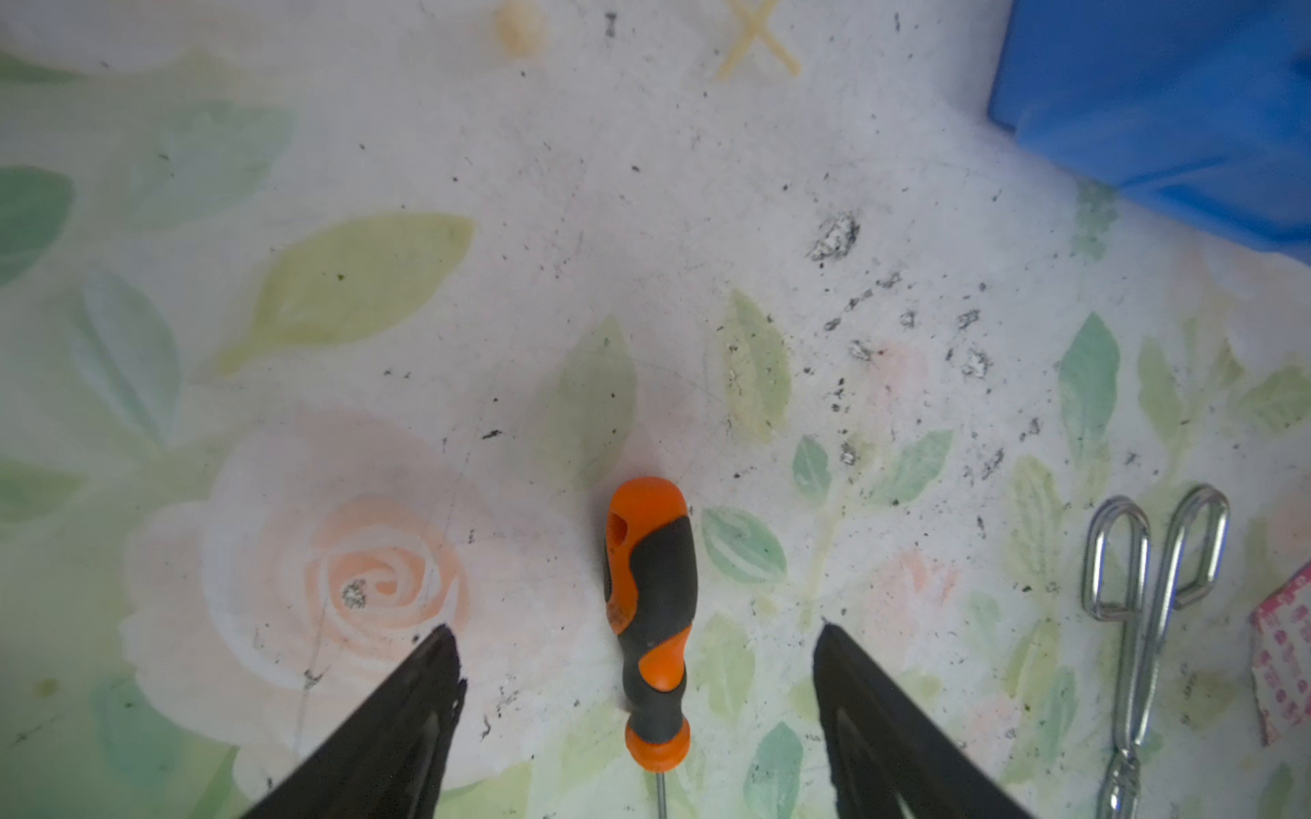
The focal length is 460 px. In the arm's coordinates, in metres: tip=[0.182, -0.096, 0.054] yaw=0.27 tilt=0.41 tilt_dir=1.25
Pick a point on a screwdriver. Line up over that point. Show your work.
Screwdriver: at (653, 602)
Going straight down, the gripper lands at: (614, 595)
Error right in the image ≈ 0.009 m
Error up in the image ≈ -0.001 m
Image right, in the arm's axes = (cos(yaw), sin(yaw)) = (cos(0.27), sin(0.27)) = (0.964, 0.267)
Image up, in the arm's axes = (-sin(yaw), cos(yaw)) = (-0.267, 0.964)
Move = error right · image right + error up · image up = 0.009 · (0.964, 0.267) + (-0.001) · (-0.267, 0.964) = (0.009, 0.001) m
Target = tip + move = (0.182, -0.096) + (0.009, 0.001) = (0.191, -0.095) m
Length of the move = √(0.009² + 0.001²) = 0.009 m
Lined up already (within 0.02 m)? 0.009 < 0.02, so yes
